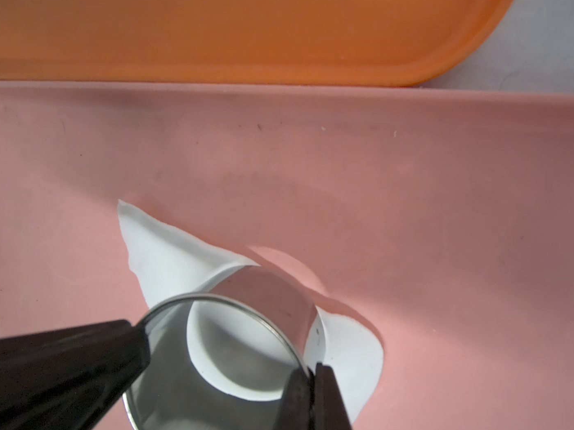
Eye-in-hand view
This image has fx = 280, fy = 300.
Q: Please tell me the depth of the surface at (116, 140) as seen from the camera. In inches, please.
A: 5.7 in.
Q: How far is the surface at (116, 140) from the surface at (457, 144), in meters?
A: 0.156 m.
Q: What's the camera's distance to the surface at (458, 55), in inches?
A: 3.8 in.
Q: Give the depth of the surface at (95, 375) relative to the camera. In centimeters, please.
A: 8.8 cm.
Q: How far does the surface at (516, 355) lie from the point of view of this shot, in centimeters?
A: 10.2 cm.
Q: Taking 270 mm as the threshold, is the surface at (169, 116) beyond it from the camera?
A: No.
